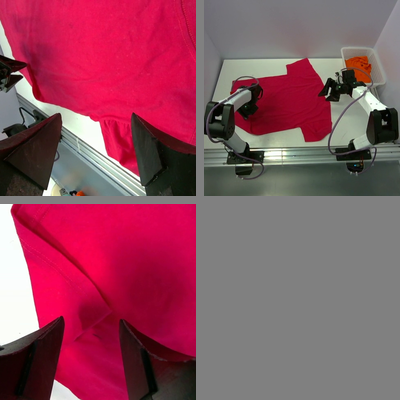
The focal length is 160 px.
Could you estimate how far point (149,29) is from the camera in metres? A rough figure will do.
0.20 meters
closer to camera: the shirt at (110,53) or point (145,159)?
point (145,159)
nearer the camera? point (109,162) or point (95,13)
point (95,13)
